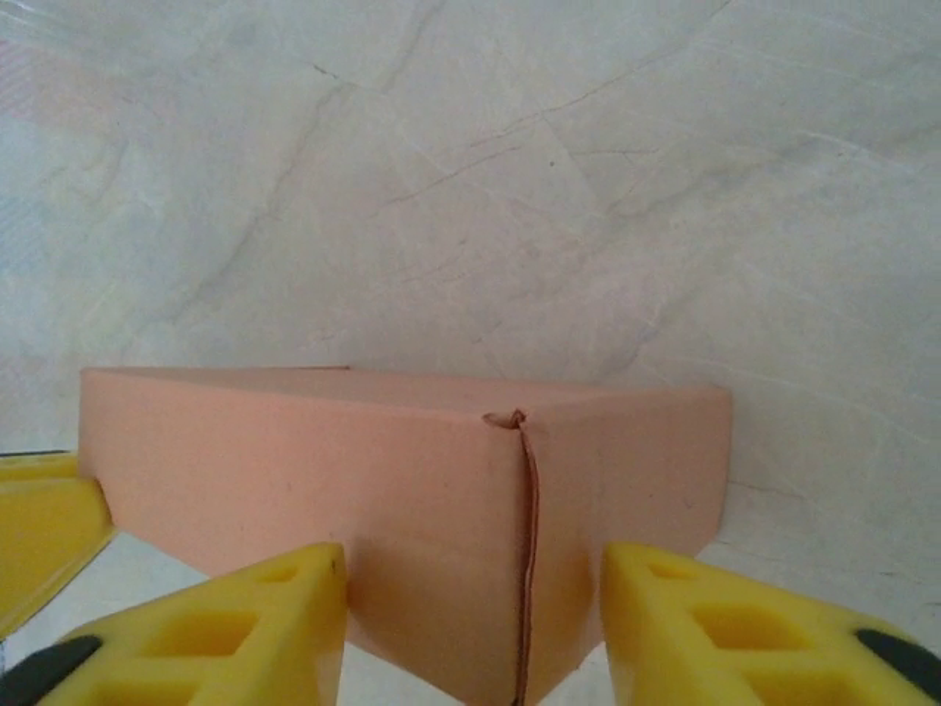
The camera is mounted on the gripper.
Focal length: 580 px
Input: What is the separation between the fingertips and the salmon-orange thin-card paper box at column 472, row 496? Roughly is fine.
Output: 2 cm
